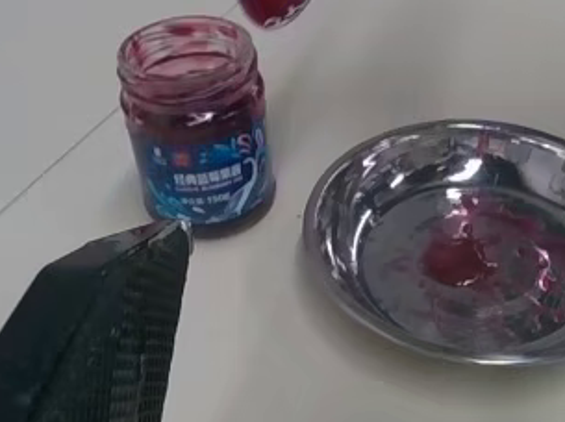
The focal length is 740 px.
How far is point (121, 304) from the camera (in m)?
0.07
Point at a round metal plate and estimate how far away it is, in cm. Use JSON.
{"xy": [484, 243], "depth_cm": 30.3}
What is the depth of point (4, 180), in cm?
33.6
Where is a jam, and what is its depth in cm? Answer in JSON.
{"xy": [191, 86], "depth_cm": 26.8}
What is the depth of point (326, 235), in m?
0.28
